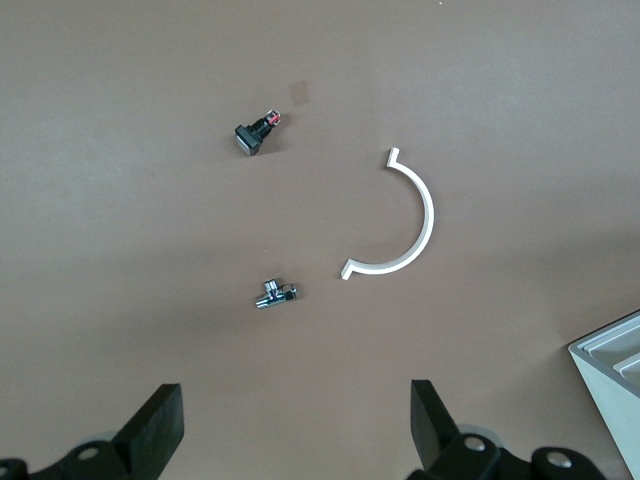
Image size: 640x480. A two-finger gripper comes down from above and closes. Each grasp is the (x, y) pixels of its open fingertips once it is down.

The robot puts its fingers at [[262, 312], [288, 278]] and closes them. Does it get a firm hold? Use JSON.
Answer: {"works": true}

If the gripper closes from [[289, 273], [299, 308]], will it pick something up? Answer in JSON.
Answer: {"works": true}

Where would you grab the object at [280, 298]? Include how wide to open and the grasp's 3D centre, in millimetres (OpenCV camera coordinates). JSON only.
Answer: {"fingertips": [[269, 272], [280, 307]], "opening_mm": 56, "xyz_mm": [-71, 67, 568]}

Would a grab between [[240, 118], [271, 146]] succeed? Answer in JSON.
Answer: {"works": true}

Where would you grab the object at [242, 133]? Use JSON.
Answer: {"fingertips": [[252, 115], [271, 150]]}

